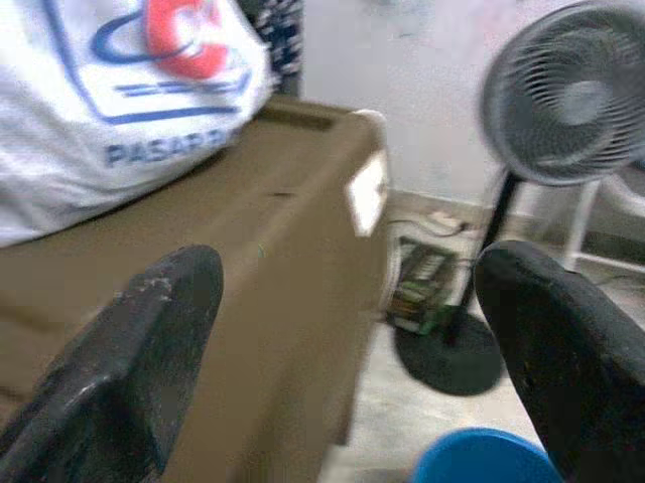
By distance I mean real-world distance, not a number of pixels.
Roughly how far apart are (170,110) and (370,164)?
7.29 inches

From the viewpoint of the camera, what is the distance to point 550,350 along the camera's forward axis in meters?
0.072

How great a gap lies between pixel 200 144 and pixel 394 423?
0.788 m

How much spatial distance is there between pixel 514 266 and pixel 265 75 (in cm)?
35.4

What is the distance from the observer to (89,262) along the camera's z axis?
22.8 cm

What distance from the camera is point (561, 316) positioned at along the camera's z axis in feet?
0.226

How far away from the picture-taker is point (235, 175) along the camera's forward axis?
0.323 m

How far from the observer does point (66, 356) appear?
0.058 m

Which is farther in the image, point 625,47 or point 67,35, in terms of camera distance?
point 625,47

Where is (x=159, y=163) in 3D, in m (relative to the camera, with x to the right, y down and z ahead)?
(-0.110, -0.053, 0.273)

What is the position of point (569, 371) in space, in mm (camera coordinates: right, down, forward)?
(40, 21, 67)

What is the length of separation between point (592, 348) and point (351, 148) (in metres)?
0.306

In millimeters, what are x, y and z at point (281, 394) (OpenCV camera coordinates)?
(-26, 93, 249)

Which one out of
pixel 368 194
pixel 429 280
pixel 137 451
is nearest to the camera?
pixel 137 451

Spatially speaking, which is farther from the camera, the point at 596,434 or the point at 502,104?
the point at 502,104

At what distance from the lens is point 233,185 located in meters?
0.309

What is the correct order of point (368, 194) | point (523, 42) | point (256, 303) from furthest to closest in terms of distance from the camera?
point (523, 42), point (368, 194), point (256, 303)

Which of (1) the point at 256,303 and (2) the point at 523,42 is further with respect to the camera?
(2) the point at 523,42

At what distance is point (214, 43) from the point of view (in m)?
0.282

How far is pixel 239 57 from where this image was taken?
323mm

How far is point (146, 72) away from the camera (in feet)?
0.843

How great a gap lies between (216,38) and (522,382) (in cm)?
28.8

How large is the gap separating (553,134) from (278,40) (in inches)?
27.85
